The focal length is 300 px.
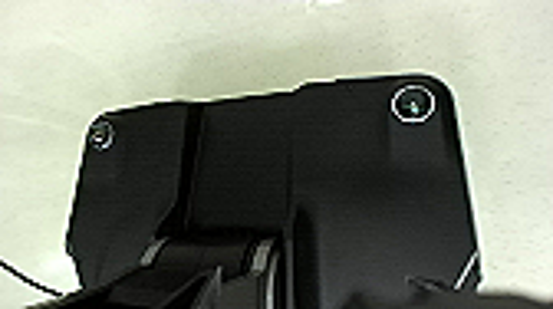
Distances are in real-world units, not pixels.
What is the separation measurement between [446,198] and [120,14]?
107.9cm

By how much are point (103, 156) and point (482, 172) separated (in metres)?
0.757

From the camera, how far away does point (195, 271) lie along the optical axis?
0.360 m

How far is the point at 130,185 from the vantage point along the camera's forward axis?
522 millimetres

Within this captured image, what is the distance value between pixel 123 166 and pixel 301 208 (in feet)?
1.112

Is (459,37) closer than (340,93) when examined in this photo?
No

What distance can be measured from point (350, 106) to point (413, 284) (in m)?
0.243

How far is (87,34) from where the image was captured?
39.86 inches

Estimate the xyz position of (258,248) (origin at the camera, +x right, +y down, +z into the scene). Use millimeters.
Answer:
(-22, 118, 373)

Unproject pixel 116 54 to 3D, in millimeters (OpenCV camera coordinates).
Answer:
(-513, -324, 960)

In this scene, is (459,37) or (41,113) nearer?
(459,37)

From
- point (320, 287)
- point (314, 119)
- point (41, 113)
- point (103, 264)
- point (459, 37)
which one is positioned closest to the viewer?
point (320, 287)

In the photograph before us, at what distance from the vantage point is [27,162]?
3.297ft

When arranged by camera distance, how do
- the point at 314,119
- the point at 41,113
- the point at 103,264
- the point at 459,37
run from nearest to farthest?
the point at 314,119
the point at 103,264
the point at 459,37
the point at 41,113

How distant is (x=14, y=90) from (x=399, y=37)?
1.298 m

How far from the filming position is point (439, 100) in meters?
0.407

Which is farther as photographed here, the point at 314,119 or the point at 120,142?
the point at 120,142

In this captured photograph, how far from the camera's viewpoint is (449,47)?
2.254 ft

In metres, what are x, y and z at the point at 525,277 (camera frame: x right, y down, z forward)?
(0.477, 0.238, 0.568)

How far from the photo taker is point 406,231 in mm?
385

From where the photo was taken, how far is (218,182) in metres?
0.504

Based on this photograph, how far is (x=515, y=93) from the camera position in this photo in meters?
0.633

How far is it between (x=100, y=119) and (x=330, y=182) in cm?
45.4
